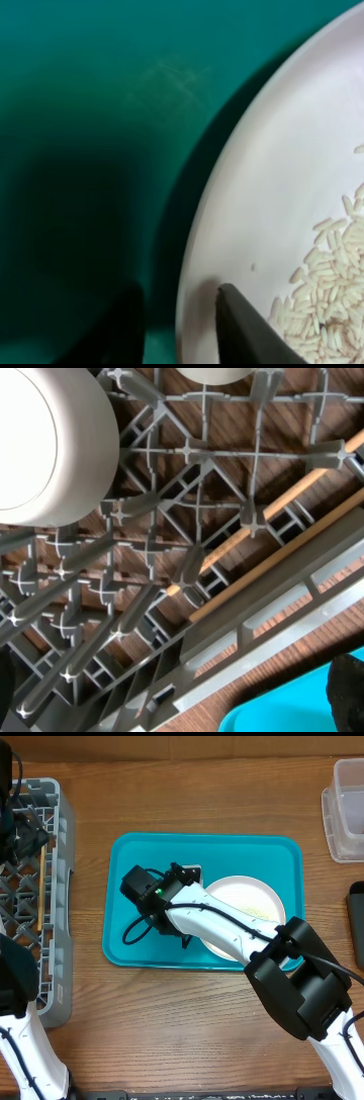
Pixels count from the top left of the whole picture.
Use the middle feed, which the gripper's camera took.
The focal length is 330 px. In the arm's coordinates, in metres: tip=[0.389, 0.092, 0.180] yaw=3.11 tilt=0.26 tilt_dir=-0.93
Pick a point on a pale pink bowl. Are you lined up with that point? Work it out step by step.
Pale pink bowl: pixel (14, 438)
Spot straight below the gripper: (208, 541)
Gap right in the picture: about -0.103 m
Gap up in the picture: about 0.071 m
Picture right, in the arm's axes = (cos(yaw), sin(yaw)) = (cos(3.11), sin(3.11)) = (-1.000, 0.032)
Picture up, in the arm's axes = (-sin(yaw), cos(yaw)) = (-0.032, -1.000)
Move = gap right * picture right + gap up * picture up = -0.103 * (-1.000, 0.032) + 0.071 * (-0.032, -1.000) = (0.101, -0.074) m
Target = tip + move = (0.389, 0.092) + (0.101, -0.074) = (0.490, 0.018) m
Distance to move = sqrt(0.101^2 + (-0.074)^2) = 0.125 m
Lined up (within 0.02 m)? 0.125 >= 0.02, so no
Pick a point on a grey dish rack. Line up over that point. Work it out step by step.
Grey dish rack: pixel (101, 570)
Spot straight below the gripper: (208, 541)
Gap right in the picture: about -0.094 m
Gap up in the picture: about -0.034 m
Picture right, in the arm's axes = (cos(yaw), sin(yaw)) = (cos(3.11), sin(3.11)) = (-1.000, 0.032)
Picture up, in the arm's axes = (-sin(yaw), cos(yaw)) = (-0.032, -1.000)
Move = gap right * picture right + gap up * picture up = -0.094 * (-1.000, 0.032) + (-0.034) * (-0.032, -1.000) = (0.095, 0.031) m
Target = tip + move = (0.389, 0.092) + (0.095, 0.031) = (0.484, 0.123) m
Distance to move = sqrt(0.095^2 + 0.031^2) = 0.100 m
Lined up before moving (within 0.02 m)? 0.100 >= 0.02, so no
